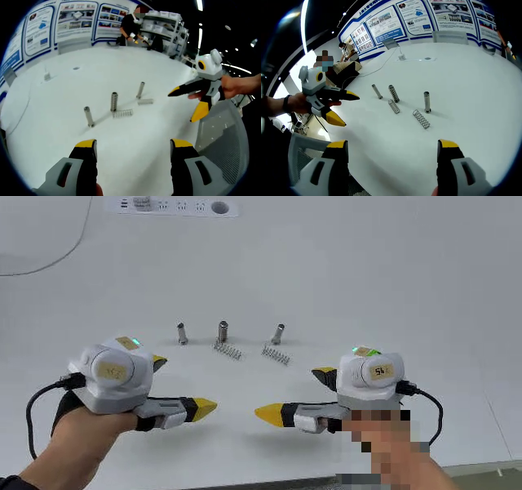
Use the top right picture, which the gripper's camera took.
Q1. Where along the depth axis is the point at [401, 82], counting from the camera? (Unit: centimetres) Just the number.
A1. 32.6

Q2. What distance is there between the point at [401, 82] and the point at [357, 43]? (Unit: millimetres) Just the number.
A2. 3662

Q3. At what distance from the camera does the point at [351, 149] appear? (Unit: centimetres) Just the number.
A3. 18.7

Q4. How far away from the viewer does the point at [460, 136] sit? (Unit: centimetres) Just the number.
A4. 12.2

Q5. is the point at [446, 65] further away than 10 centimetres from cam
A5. Yes.

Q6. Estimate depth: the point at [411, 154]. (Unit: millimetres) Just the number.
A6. 139

